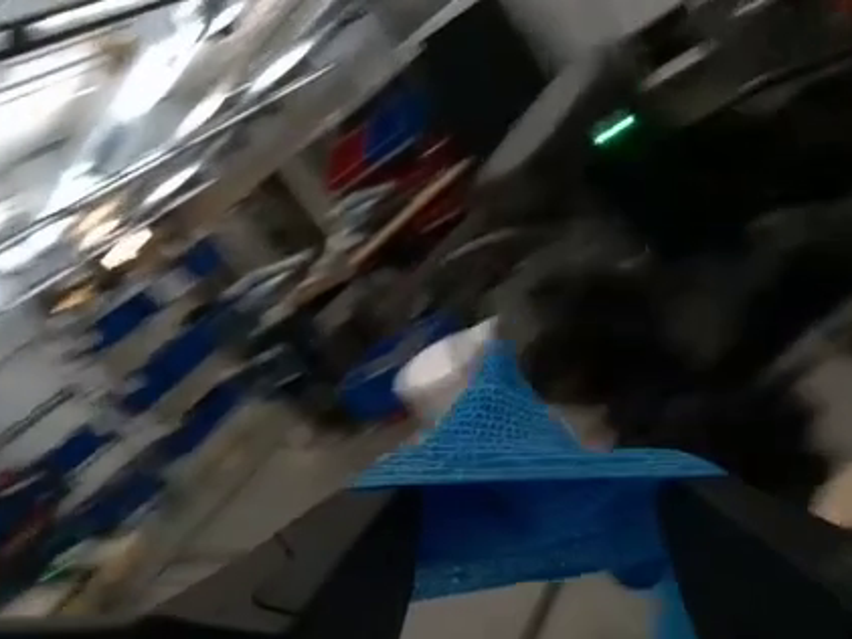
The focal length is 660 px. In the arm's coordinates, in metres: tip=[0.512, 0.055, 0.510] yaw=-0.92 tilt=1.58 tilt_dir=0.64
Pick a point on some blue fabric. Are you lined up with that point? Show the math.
Blue fabric: at (539, 506)
Going straight down, the gripper lands at: (562, 505)
Gap right in the image ≈ -0.002 m
Gap up in the image ≈ -0.005 m
Image right, in the arm's axes = (cos(yaw), sin(yaw)) = (cos(-0.92), sin(-0.92)) = (0.606, -0.796)
Image up, in the arm's axes = (-sin(yaw), cos(yaw)) = (0.796, 0.606)
Move = gap right * image right + gap up * image up = -0.002 * (0.606, -0.796) + (-0.005) * (0.796, 0.606) = (-0.005, -0.001) m
Target = tip + move = (0.512, 0.055) + (-0.005, -0.001) = (0.507, 0.054) m
Length of the move = sqrt((-0.005)^2 + (-0.001)^2) = 0.005 m
Lined up (within 0.02 m)? 0.005 < 0.02, so yes
